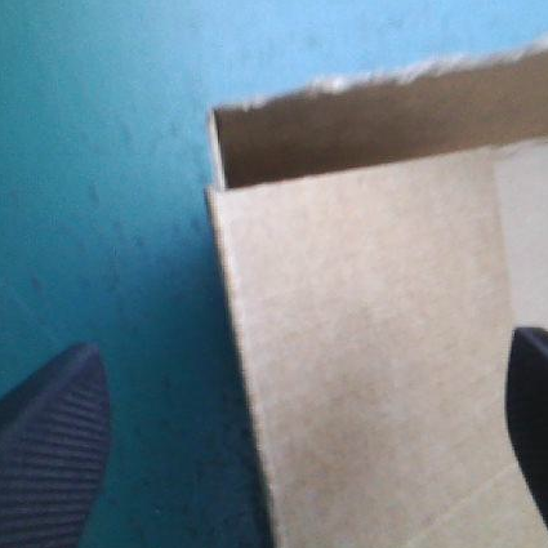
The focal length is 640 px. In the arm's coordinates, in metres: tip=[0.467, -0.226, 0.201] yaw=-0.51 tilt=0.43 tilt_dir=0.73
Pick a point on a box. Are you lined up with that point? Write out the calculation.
Box: pixel (415, 213)
Spot straight below the gripper: (291, 358)
Offset right in the picture ≈ 0.037 m
Offset up in the picture ≈ 0.034 m
Picture right, in the arm's axes = (cos(yaw), sin(yaw)) = (cos(-0.51), sin(-0.51)) = (0.873, -0.488)
Picture up, in the arm's axes = (-sin(yaw), cos(yaw)) = (0.488, 0.873)
Move = offset right × picture right + offset up × picture up = 0.037 × (0.873, -0.488) + 0.034 × (0.488, 0.873) = (0.049, 0.012) m
New position = tip + move = (0.467, -0.226) + (0.049, 0.012) = (0.516, -0.214) m
Distance to move = √(0.049² + 0.012²) = 0.050 m
Lined up (within 0.02 m)? 0.050 ≥ 0.02, so no
